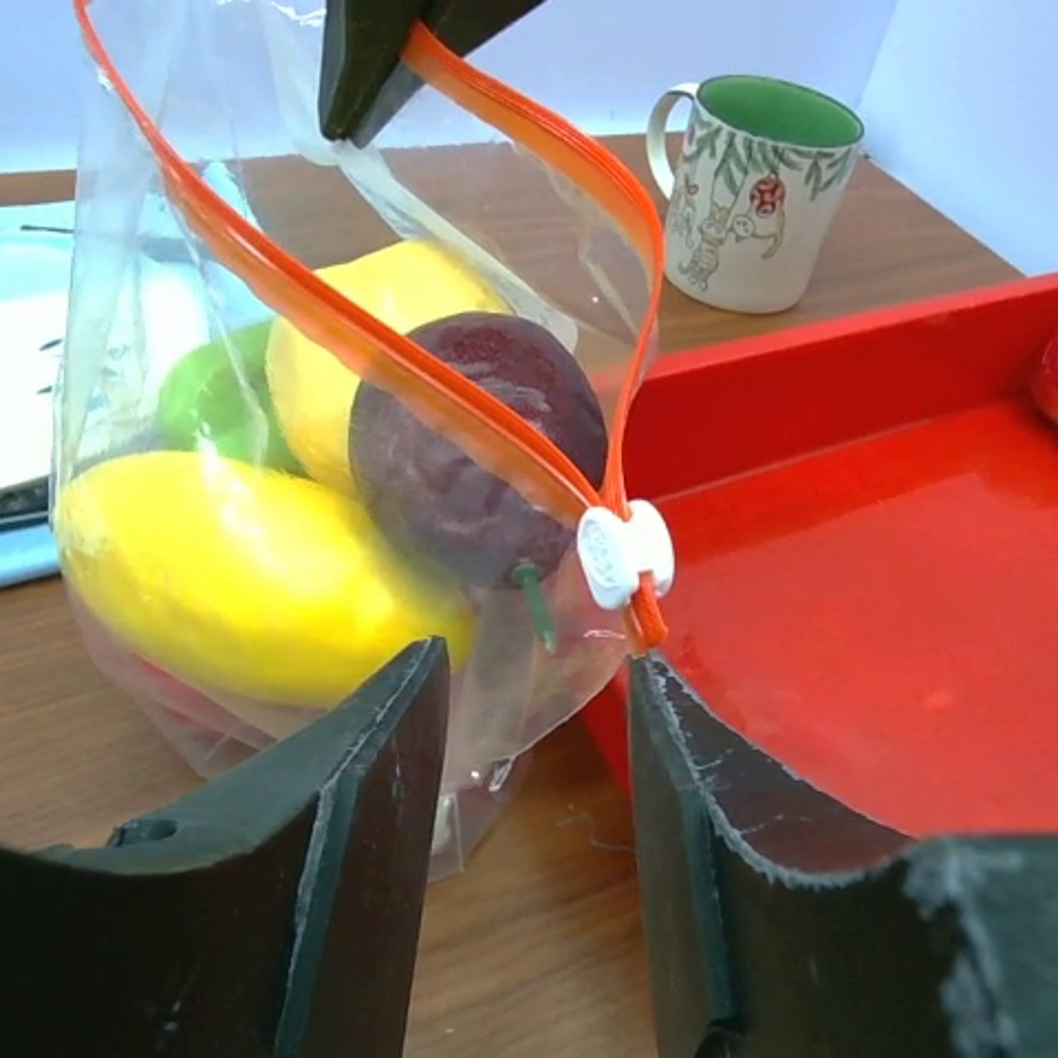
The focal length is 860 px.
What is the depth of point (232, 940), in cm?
5.4
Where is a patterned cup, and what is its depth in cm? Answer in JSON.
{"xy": [772, 148], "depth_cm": 47.3}
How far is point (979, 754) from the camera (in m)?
0.34
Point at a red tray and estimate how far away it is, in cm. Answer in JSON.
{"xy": [924, 605], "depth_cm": 39.6}
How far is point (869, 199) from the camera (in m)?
0.70
